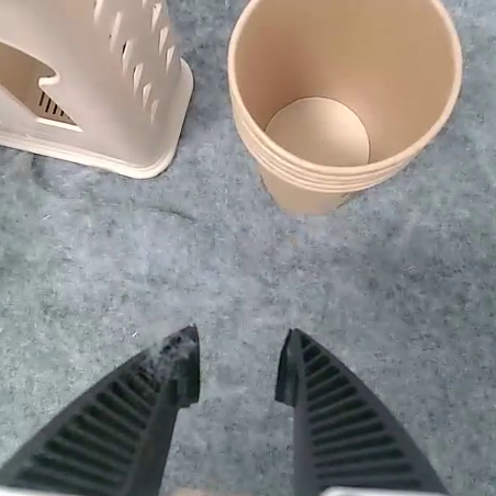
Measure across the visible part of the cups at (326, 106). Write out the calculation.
Real span: about 6.9 cm
Edges: (233, 106), (453, 106)
Apparent span = 453 - 233 = 220 px
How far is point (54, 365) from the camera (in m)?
0.262
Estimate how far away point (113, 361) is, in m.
0.260
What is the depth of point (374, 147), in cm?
24.8
